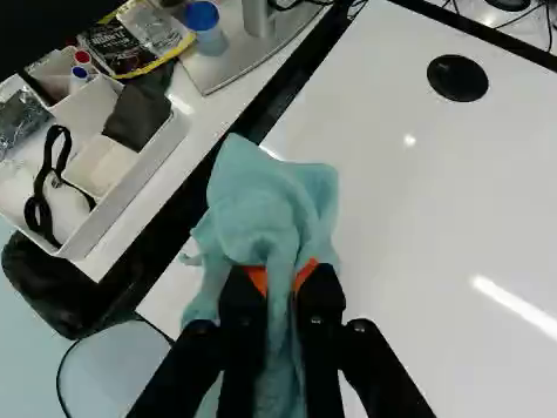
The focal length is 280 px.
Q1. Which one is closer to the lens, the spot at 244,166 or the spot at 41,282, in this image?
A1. the spot at 244,166

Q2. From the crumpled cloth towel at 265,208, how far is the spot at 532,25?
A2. 59.9 cm

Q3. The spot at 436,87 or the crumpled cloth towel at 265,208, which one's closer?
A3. the crumpled cloth towel at 265,208

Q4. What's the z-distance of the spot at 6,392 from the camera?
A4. 92.5 cm

